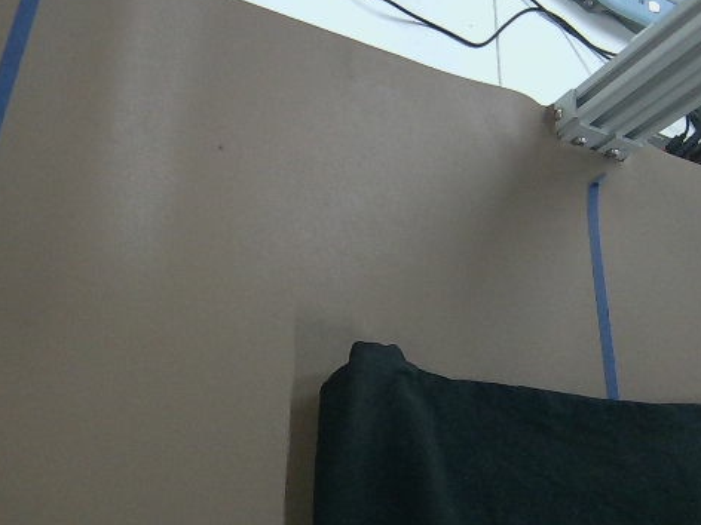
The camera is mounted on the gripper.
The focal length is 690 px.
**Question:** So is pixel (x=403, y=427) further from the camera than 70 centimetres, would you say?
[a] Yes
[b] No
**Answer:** [b] No

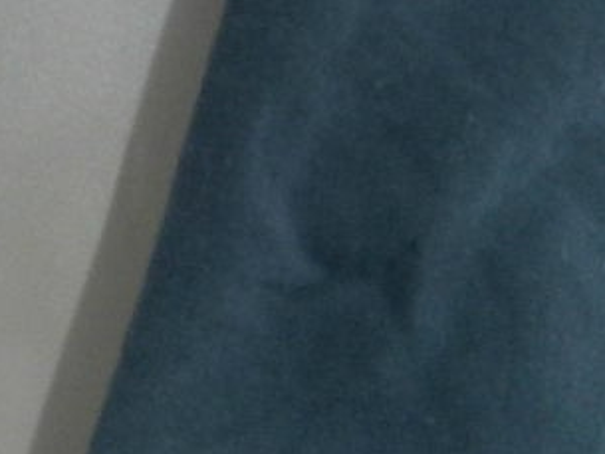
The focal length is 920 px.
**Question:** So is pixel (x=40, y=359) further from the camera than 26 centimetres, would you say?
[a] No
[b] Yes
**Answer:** [a] No

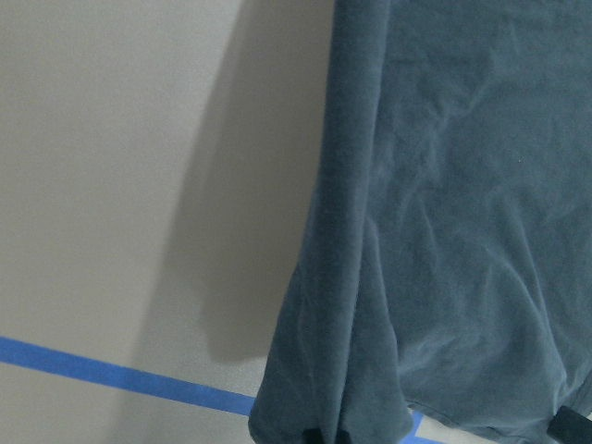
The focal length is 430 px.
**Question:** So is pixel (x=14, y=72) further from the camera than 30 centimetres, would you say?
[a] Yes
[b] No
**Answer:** [b] No

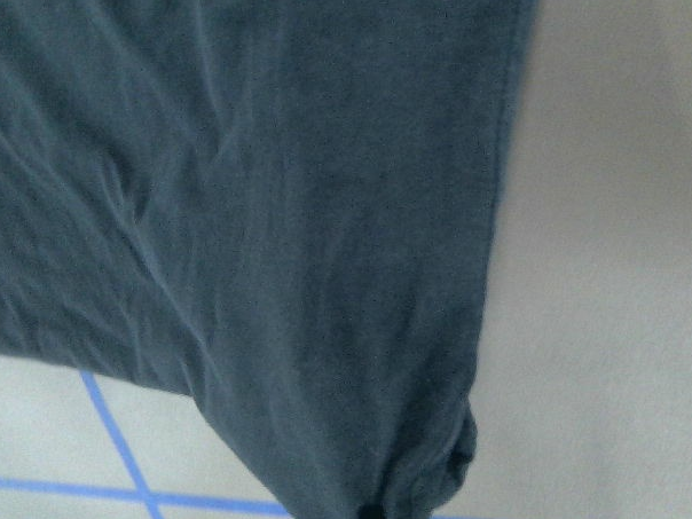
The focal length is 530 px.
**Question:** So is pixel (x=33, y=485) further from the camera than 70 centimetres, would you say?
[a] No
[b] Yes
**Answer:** [a] No

